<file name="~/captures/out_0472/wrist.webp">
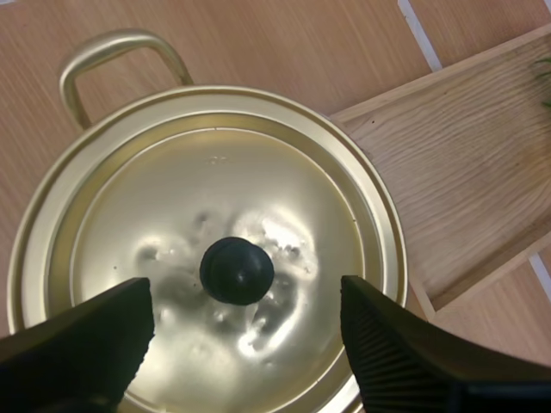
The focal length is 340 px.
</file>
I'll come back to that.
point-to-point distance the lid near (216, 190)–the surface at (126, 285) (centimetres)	6.4
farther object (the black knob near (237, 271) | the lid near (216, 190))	lid
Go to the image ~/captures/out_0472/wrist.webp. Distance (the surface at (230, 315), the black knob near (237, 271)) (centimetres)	3.2
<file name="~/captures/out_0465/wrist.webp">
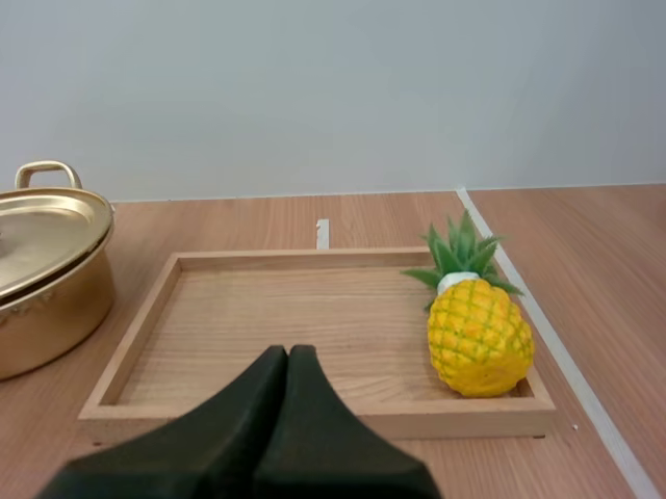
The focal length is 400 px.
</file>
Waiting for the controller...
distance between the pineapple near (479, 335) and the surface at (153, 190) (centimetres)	41.2
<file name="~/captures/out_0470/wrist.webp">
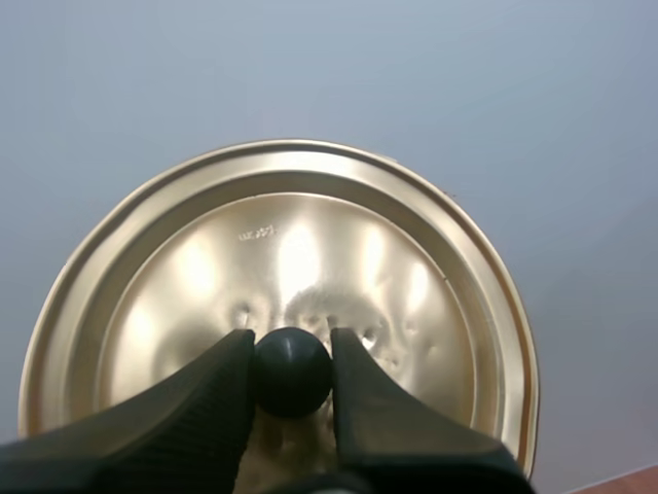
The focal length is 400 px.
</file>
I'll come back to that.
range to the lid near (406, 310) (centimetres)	15.2
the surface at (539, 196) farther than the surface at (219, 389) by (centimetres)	26.9
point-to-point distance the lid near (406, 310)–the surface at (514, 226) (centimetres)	25.8
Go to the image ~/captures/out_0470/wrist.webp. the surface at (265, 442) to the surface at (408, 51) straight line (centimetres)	28.4
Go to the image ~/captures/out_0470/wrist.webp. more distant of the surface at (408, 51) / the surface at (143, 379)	surface at (408, 51)
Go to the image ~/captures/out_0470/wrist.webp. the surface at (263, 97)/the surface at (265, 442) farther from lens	surface at (263, 97)
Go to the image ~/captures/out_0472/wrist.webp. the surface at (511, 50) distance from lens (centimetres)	27.8
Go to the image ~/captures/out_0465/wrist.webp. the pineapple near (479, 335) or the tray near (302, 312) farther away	tray
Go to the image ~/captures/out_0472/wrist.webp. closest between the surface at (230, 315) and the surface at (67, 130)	surface at (230, 315)
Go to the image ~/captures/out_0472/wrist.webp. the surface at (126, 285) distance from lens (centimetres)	10.2
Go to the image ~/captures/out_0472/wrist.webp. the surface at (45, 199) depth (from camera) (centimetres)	13.4
